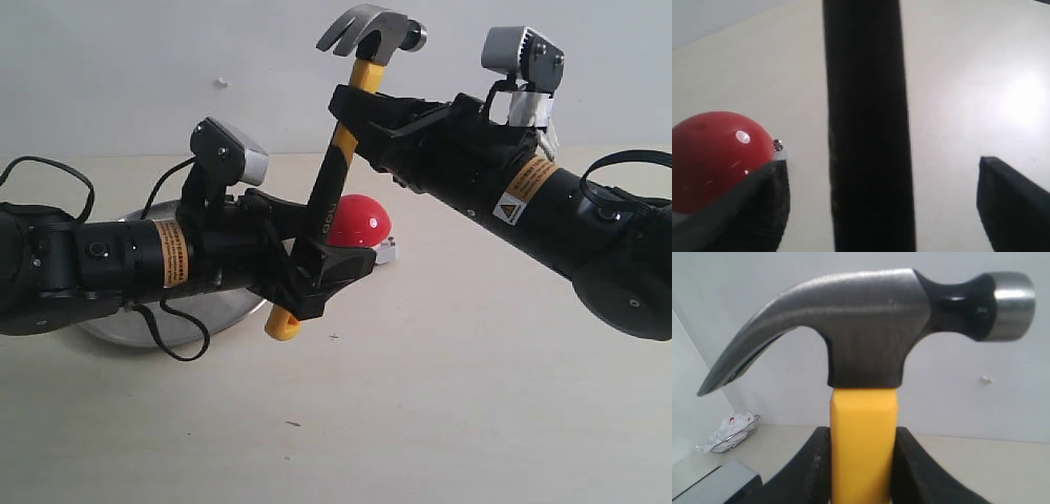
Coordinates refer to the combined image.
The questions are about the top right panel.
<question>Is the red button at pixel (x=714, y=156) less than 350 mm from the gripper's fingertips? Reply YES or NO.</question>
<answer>YES</answer>
